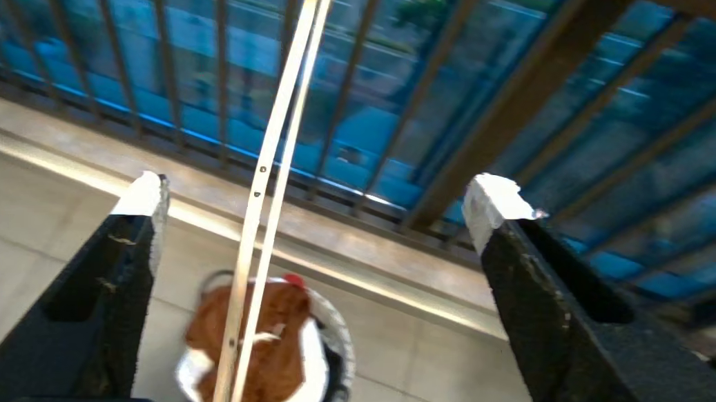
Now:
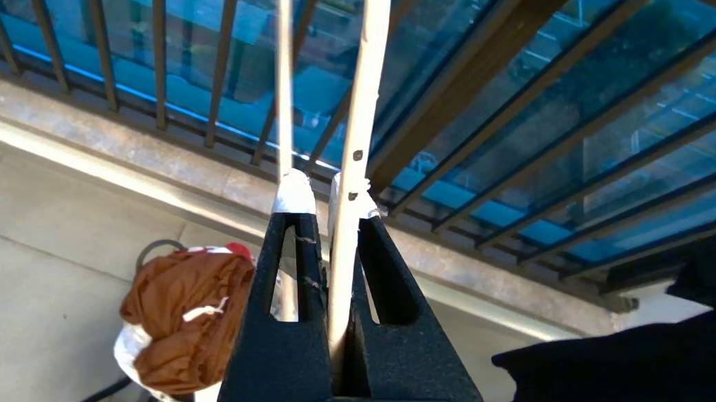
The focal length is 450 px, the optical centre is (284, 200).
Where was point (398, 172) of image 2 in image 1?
[448, 205]
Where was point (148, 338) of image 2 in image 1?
[210, 362]
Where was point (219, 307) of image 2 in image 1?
[276, 334]
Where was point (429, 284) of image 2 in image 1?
[489, 320]
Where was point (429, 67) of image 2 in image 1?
[473, 102]
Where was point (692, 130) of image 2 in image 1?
out of view
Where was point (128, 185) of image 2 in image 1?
[192, 221]
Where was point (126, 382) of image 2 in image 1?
out of view
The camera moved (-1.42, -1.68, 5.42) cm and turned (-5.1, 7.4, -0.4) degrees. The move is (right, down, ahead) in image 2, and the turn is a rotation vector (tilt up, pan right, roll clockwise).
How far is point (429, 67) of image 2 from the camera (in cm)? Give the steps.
Match in image 1: (473, 102)
Lens distortion: small
Without the rotation = (473, 102) rotated by (5.1, -7.4, 0.4) degrees = (412, 66)
Shift in x = 412 - 429 = -17 px
Pixels from centre = 412 - 284 = 128 px
Depth = (focal length * move right - pixels from centre * move ahead) / shift = (450 * (-1.42) - 128 * 5.42) / (-17) = (-639 - 693.76) / (-17) = -1332.76 / (-17) = 78.4 cm
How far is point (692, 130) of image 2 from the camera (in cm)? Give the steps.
Match in image 1: out of view, so can't triangulate
Depth ≈ 72.4 cm
